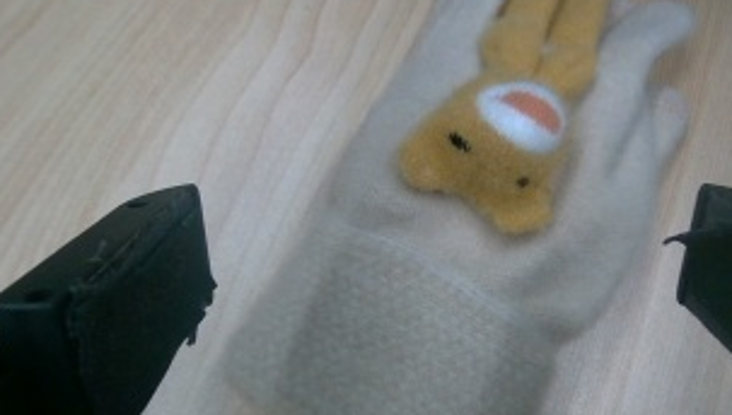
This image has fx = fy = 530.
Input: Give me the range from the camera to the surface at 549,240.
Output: Roughly 5.1 inches.
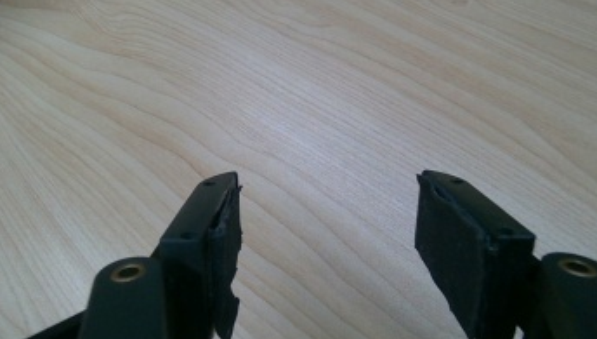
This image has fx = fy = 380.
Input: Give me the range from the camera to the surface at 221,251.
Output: Roughly 3.0 inches.
